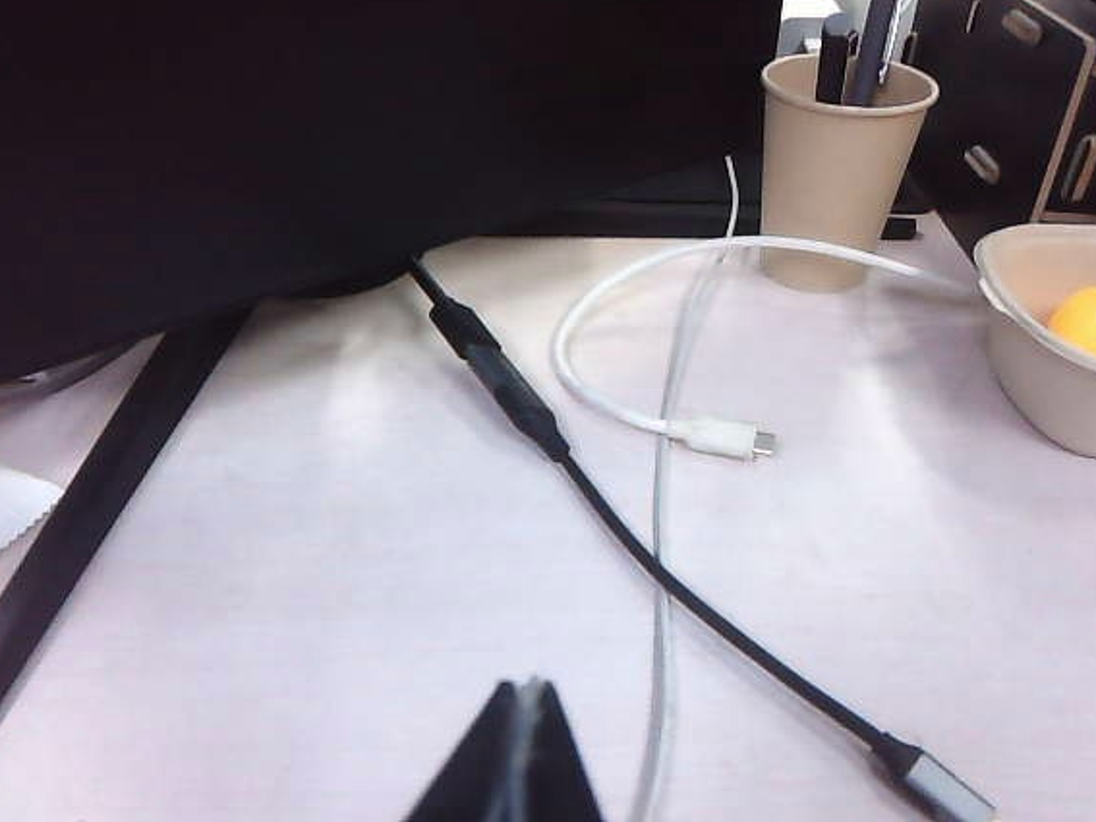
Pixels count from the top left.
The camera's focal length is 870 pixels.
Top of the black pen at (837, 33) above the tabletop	124 millimetres
